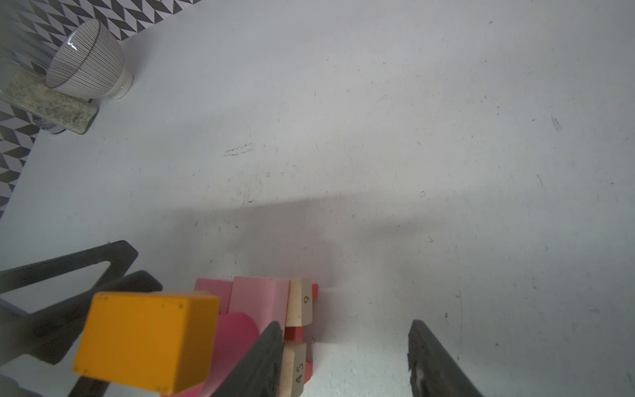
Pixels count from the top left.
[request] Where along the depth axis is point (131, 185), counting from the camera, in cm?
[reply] About 28.8 cm.
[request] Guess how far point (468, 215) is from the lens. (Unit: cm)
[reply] Maybe 14.9 cm.
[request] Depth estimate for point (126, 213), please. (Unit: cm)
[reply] I'd say 27.6 cm.
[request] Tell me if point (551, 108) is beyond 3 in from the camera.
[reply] Yes.
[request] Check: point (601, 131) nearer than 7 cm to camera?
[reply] No.
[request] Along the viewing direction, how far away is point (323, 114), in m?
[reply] It's about 0.213 m away.
